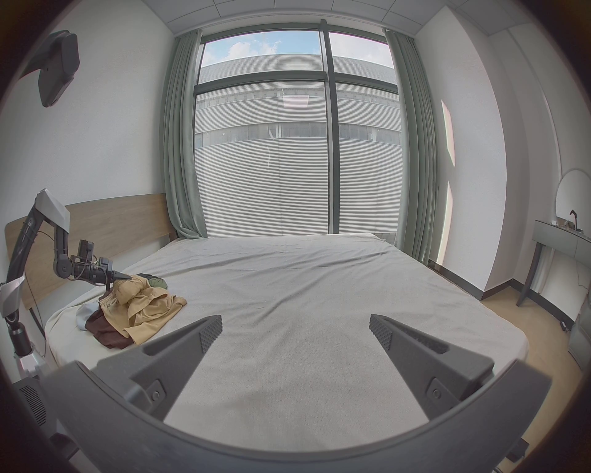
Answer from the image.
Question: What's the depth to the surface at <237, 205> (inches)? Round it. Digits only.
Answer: 60

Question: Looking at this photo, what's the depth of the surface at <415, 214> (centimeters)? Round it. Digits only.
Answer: 136

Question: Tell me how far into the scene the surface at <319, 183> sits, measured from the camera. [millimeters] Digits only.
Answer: 1527

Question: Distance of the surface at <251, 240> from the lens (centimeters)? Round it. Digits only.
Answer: 135

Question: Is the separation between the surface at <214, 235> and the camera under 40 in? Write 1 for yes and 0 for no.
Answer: 0

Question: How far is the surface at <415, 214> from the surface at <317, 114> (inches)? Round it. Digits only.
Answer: 56

